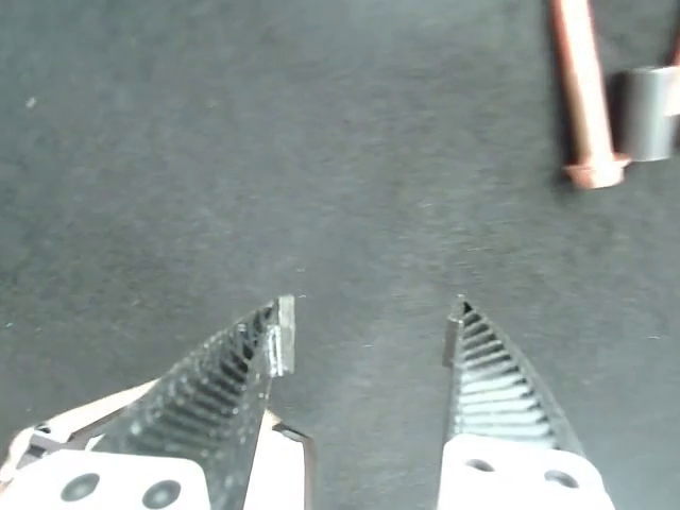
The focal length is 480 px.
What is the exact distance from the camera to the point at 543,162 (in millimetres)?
191

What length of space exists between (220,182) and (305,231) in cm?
3.8

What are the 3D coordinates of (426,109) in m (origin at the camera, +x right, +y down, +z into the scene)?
(0.037, -0.052, 0.183)

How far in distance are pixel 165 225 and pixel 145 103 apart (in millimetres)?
46

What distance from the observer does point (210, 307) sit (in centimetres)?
20.5

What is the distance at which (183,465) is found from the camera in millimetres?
74

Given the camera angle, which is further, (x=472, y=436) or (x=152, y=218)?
(x=152, y=218)

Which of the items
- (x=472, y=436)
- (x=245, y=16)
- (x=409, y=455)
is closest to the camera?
(x=472, y=436)

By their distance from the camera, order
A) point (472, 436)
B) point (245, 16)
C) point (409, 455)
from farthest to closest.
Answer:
point (409, 455), point (245, 16), point (472, 436)

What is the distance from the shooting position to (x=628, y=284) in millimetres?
210

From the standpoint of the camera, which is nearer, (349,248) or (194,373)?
(194,373)

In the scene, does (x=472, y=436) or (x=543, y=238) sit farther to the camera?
(x=543, y=238)

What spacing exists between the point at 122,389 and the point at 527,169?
0.194 m

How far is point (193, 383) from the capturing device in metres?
0.095

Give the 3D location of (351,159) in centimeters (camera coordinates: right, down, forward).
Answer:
(0.9, -3.5, 18.8)

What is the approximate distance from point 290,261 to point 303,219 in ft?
0.062

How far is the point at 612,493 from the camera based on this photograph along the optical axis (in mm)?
249

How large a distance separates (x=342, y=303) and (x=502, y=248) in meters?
0.070

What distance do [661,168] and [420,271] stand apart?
104 mm

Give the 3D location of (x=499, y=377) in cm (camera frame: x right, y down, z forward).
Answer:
(3.4, 2.6, 9.8)

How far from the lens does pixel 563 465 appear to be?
78 millimetres

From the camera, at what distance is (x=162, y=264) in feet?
0.647

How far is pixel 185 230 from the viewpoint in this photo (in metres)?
0.194
